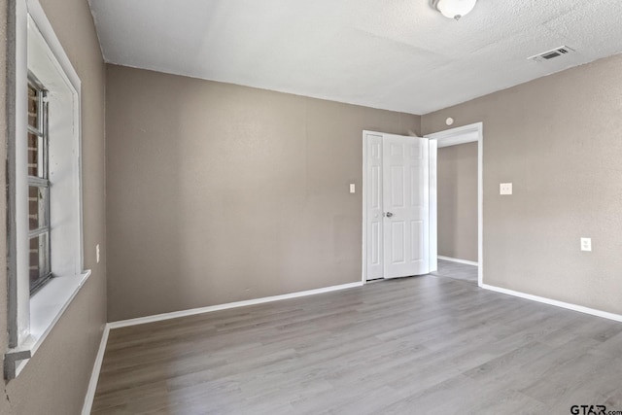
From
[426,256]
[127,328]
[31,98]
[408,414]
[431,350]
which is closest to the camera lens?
[31,98]

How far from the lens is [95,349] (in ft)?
6.92

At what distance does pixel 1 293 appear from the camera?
0.74m

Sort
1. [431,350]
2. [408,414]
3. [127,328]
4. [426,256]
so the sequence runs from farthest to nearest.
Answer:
[426,256], [127,328], [431,350], [408,414]

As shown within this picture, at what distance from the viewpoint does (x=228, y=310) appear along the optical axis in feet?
10.7

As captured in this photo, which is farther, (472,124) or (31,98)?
(472,124)

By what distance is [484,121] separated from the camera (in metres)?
3.93

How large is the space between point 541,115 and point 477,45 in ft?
4.52

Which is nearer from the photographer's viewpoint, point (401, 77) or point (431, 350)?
point (431, 350)

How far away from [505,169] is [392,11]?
253 cm

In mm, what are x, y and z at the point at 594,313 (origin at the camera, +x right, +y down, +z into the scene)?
(2753, 1029, 3004)

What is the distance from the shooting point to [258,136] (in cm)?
351

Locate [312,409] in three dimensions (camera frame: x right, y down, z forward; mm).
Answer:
(8, 1116, 1706)

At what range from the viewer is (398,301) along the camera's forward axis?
11.5 feet

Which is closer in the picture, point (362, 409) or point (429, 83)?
point (362, 409)

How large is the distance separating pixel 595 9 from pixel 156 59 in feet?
11.3

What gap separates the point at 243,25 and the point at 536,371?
10.4ft

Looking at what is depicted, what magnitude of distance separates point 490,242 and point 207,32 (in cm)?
384

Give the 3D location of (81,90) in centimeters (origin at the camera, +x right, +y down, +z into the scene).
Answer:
(-128, -65, 173)

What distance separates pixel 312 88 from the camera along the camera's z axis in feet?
11.8

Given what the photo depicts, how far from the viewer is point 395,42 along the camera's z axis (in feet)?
8.45

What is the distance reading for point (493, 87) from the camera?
12.1 feet

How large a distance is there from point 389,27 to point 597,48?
196 centimetres
